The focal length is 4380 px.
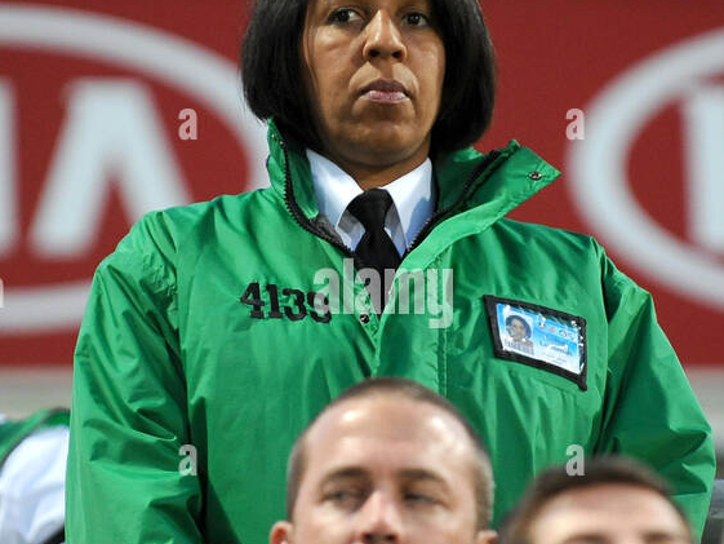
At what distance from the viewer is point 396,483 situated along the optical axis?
166 inches

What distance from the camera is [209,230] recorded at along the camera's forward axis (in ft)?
17.1

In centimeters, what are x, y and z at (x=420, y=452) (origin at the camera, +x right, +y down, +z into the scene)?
(6, 17, 423)

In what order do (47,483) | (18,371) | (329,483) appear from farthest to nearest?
(18,371), (47,483), (329,483)

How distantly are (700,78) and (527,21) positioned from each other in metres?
0.68

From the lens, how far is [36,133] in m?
15.1

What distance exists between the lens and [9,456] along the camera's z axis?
700 cm

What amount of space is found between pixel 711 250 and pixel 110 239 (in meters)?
2.09

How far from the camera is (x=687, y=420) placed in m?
5.24

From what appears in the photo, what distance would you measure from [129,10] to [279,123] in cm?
989

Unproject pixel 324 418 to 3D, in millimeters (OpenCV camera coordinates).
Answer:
(-37, 144, 4326)

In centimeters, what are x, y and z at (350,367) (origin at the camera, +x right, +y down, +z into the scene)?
(-1, 11, 492)

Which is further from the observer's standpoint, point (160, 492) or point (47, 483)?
point (47, 483)

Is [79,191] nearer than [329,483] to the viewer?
No

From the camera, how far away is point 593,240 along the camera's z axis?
213 inches

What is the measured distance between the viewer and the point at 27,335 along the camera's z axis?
15.0 meters

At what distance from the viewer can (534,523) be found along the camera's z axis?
386 cm

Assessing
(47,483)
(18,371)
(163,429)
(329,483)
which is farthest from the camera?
(18,371)

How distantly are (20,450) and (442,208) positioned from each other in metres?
1.91

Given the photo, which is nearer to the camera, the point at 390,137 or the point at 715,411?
the point at 390,137

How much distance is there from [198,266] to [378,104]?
0.30 metres

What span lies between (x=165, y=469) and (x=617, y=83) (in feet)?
35.0

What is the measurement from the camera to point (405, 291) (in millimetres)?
5012
